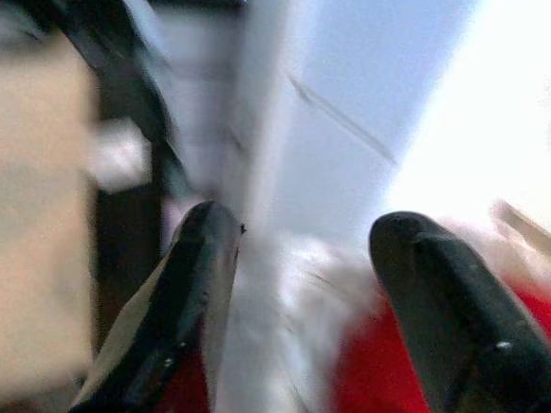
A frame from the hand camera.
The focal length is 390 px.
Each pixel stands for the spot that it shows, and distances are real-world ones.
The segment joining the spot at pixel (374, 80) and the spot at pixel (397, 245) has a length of 21 centimetres.
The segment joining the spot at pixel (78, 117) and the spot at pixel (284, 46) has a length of 19 centimetres.
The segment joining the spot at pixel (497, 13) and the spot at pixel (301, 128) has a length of 17 centimetres.
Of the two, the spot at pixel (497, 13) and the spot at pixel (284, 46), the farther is the spot at pixel (284, 46).
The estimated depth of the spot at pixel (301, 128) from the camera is 34 centimetres.
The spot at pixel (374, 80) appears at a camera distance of 26 centimetres.
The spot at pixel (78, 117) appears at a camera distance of 33 centimetres.
